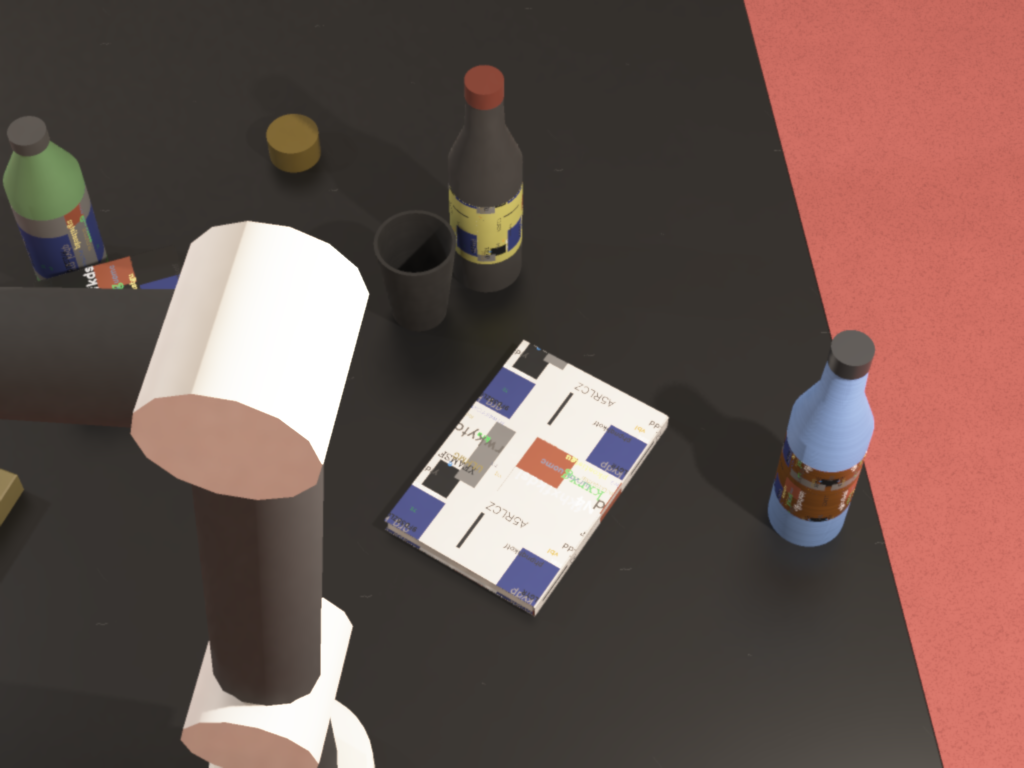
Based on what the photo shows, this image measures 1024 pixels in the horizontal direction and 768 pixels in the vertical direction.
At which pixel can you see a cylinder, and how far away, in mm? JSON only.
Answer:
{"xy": [293, 143], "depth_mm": 1597}

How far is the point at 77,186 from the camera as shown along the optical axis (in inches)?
56.82

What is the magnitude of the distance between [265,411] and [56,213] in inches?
28.68

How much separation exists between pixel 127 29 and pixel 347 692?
0.71m

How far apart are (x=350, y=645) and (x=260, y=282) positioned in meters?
0.60

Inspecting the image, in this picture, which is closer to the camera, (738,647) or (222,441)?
(222,441)

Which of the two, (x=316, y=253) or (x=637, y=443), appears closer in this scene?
(x=316, y=253)

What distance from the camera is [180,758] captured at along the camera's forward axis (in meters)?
1.31

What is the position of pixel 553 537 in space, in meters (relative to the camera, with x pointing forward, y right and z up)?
(1.394, 0.032, -0.118)

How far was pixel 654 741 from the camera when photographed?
132.0cm

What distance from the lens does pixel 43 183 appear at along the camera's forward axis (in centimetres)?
142.1

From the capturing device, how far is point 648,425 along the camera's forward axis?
57.08 inches

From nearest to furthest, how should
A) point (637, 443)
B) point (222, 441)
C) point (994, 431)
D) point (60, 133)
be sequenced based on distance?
point (222, 441), point (637, 443), point (60, 133), point (994, 431)

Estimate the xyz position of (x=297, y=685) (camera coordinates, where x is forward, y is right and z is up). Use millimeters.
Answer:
(1091, -130, -182)

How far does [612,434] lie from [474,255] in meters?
0.19

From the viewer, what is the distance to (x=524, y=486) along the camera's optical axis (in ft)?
4.65

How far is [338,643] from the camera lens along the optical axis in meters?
1.15

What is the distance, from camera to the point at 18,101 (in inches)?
65.26
